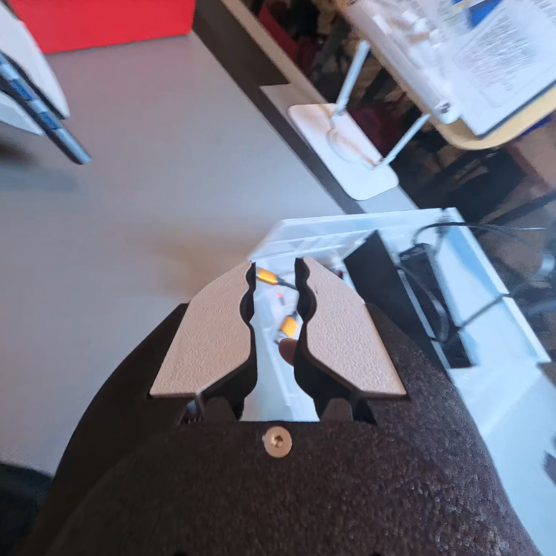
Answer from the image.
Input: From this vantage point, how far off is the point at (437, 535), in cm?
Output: about 3.8 centimetres
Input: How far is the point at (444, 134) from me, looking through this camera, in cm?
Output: about 31.4 centimetres
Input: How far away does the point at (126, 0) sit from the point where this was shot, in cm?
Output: about 29.7 centimetres
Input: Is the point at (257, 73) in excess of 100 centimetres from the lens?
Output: no
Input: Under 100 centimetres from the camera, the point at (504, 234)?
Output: no
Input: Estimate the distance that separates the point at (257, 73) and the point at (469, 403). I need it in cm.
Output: about 60.2 centimetres
